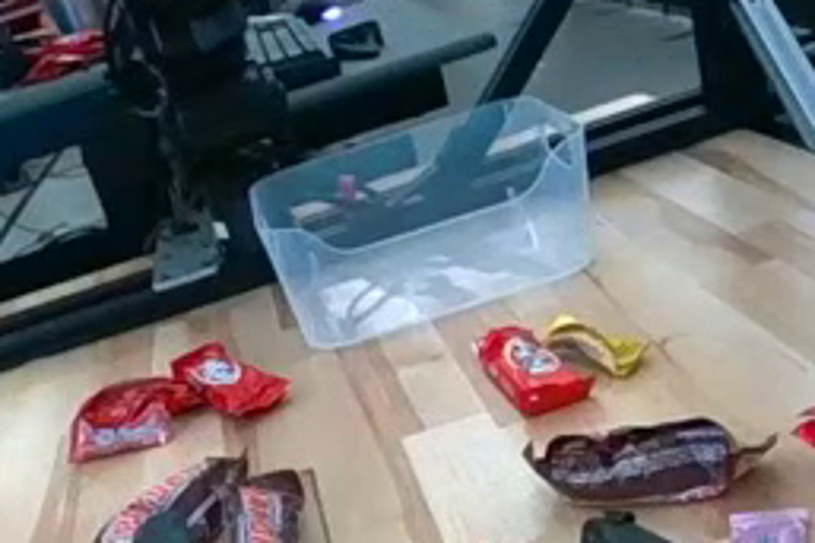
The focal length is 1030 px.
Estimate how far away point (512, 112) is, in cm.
71.1
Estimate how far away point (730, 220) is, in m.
0.60
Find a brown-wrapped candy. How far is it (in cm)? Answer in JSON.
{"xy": [677, 462], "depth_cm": 37.5}
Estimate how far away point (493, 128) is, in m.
0.72
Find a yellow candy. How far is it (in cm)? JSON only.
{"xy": [613, 354], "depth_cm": 48.4}
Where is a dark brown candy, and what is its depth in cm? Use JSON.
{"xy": [188, 493], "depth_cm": 45.4}
